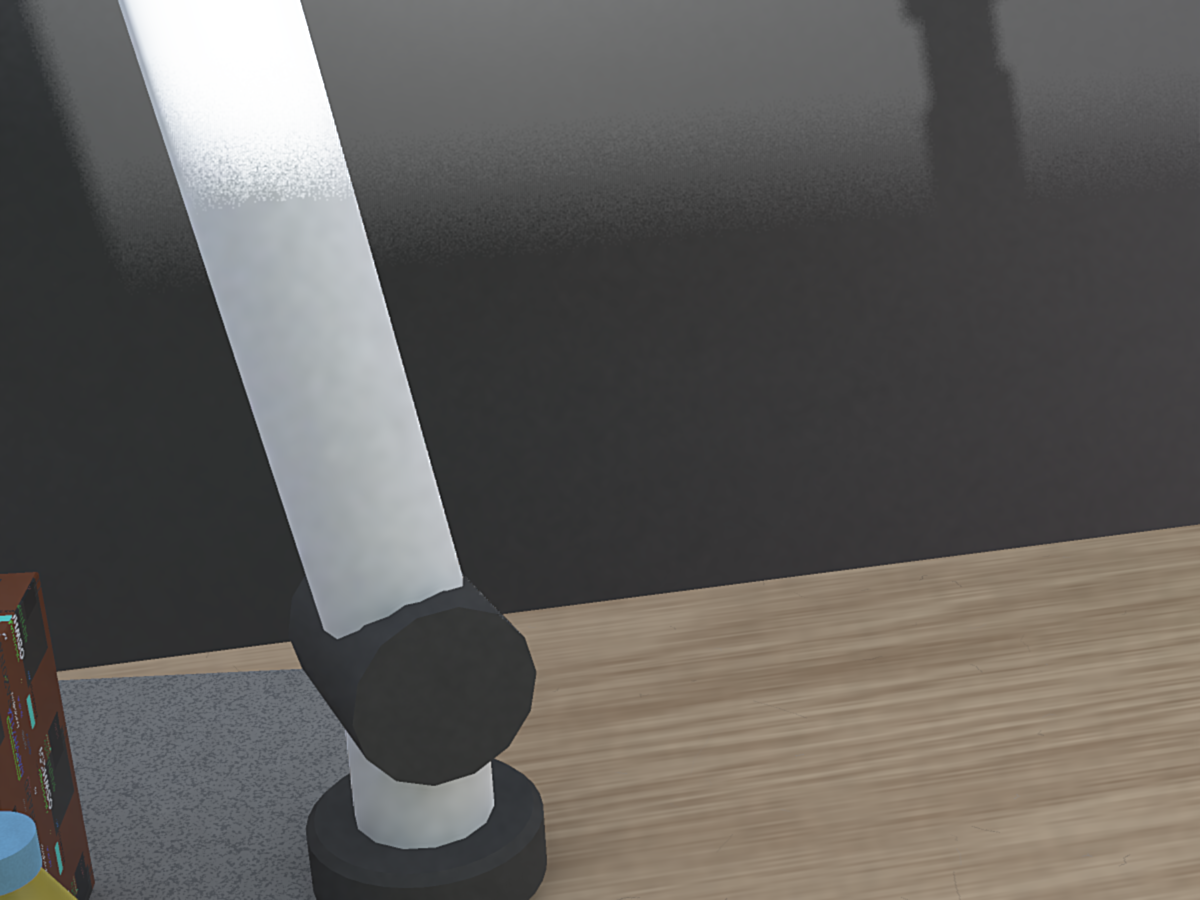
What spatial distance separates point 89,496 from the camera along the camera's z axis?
1.328 metres

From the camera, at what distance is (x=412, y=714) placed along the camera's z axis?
2.385 feet

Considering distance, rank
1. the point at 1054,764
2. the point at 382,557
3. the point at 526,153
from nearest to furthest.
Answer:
the point at 382,557 < the point at 1054,764 < the point at 526,153

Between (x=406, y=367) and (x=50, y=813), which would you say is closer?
(x=50, y=813)

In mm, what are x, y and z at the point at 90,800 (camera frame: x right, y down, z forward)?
(-243, 167, 878)

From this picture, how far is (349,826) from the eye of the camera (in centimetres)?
78.6

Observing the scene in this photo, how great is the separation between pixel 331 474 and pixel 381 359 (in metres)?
0.048

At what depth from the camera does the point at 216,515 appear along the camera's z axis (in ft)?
4.435

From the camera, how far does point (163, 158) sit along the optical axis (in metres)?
1.248

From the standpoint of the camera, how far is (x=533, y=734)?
91.6 centimetres

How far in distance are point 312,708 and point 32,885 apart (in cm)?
34.7

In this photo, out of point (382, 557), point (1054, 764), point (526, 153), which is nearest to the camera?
point (382, 557)

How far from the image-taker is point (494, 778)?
81.6cm

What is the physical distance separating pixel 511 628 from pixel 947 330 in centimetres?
75.4

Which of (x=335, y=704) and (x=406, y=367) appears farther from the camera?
(x=406, y=367)

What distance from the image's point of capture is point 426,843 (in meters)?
0.768

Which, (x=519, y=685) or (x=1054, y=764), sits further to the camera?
(x=1054, y=764)

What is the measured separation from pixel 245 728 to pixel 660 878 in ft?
0.815

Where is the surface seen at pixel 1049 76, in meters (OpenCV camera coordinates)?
(0.328, -0.273, 1.346)

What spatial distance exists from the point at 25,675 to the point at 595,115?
0.688 meters

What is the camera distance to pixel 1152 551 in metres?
1.070

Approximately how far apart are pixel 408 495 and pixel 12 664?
16.7 centimetres

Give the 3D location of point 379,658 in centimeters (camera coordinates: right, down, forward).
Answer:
(-8.5, 8.1, 71.2)
